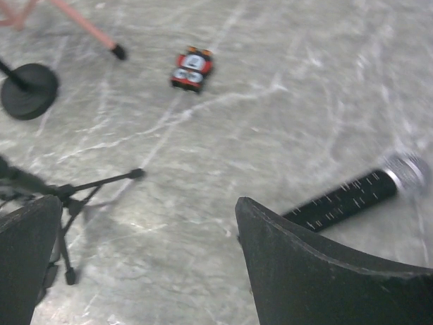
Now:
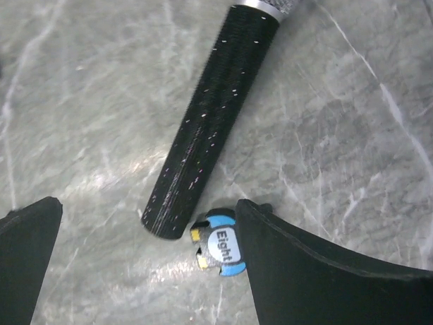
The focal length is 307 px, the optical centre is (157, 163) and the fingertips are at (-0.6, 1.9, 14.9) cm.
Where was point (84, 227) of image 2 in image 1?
[182, 215]
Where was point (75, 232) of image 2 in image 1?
[172, 213]
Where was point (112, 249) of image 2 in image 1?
[190, 242]
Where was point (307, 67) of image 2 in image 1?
[389, 229]
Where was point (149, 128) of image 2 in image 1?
[273, 192]
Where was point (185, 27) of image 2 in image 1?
[333, 158]
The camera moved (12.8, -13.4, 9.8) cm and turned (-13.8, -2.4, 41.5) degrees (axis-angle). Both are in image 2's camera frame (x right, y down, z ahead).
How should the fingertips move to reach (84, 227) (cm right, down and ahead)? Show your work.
Same point in image 1: (182, 215)
Lens distortion: small
Without the rotation = (182, 215) rotated by (13.8, 2.4, -41.5) degrees = (196, 113)
Disparity in y = 113 − 227 = -114 px
Pixels from centre = 113 − 163 = -50 px
Depth = (focal length × move down − pixels from centre × move ahead) / disparity = (307 × (-13.4) − (-50) × 9.8) / (-114) = (-4113.8 − (-490)) / (-114) = -3623.8 / (-114) = 31.8 cm
Right of the camera = (x − centre x) × depth / focal length = (84 − 157) × 31.8 / 307 = -7.6 cm
Down from the camera = (y − centre y) × depth / focal length = (227 − 163) × 31.8 / 307 = 6.6 cm
Offset = (right, down, depth) − fingertips = (-7.6, 6.6, 31.8) − (-0.6, 1.9, 14.9) = (-7.0, 4.7, 16.9) cm
Between the fingers? no
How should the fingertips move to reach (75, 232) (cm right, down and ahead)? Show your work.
Same point in image 1: (172, 213)
Lens distortion: small
Without the rotation = (172, 213) rotated by (13.8, 2.4, -41.5) degrees = (187, 118)
Disparity in y = 118 − 232 = -114 px
Pixels from centre = 118 − 163 = -45 px
Depth = (focal length × move down − pixels from centre × move ahead) / disparity = (307 × (-13.4) − (-45) × 9.8) / (-114) = (-4113.8 − (-441)) / (-114) = -3672.8 / (-114) = 32.2 cm
Right of the camera = (x − centre x) × depth / focal length = (75 − 157) × 32.2 / 307 = -8.6 cm
Down from the camera = (y − centre y) × depth / focal length = (232 − 163) × 32.2 / 307 = 7.2 cm
Offset = (right, down, depth) − fingertips = (-8.6, 7.2, 32.2) − (-0.6, 1.9, 14.9) = (-8.0, 5.3, 17.3) cm
Between the fingers? no
